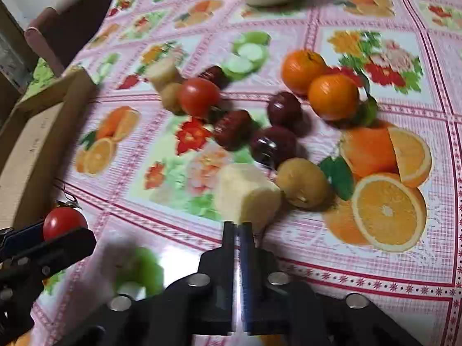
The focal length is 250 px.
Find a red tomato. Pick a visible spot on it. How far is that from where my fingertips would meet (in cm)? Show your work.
Where the fingertips would meet: at (236, 233), depth ≈ 12.9 cm
Red tomato: at (197, 95), depth ≈ 18.6 cm
Forward = object depth - fingertip depth = 18.6 - 12.9 = 5.7 cm
Right of the fingertips ≈ -3.0 cm
Down from the fingertips ≈ -8.9 cm
Distance = sqrt(forward^2 + right^2 + down^2) = sqrt(5.7^2 + (-3.0)^2 + (-8.9)^2) = 11.0 cm
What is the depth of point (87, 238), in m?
0.126
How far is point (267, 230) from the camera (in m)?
0.139
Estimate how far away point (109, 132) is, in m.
0.241
